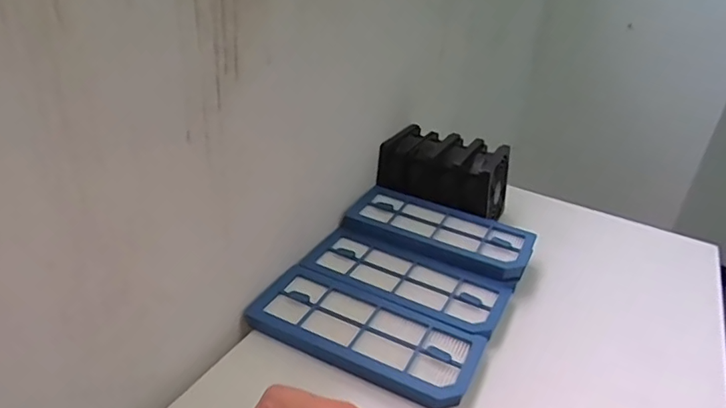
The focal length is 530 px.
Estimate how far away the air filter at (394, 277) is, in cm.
55.8
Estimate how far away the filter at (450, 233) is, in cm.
62.0
